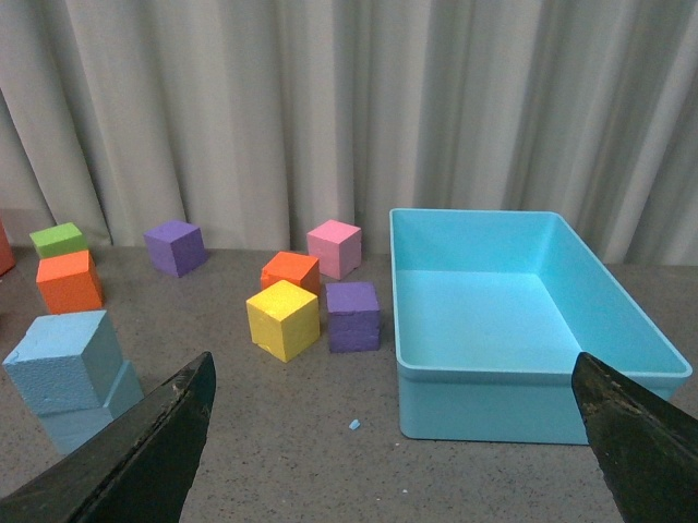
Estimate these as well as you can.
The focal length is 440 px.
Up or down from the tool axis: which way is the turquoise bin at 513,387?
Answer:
Down.
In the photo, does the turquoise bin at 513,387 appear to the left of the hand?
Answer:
No.
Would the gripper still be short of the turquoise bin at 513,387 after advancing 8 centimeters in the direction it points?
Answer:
Yes.
